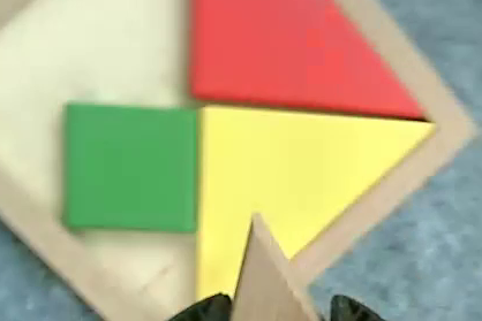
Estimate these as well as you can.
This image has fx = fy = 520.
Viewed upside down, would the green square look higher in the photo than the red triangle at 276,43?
Yes
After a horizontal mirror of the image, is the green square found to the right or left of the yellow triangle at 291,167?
Right
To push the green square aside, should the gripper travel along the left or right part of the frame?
Left
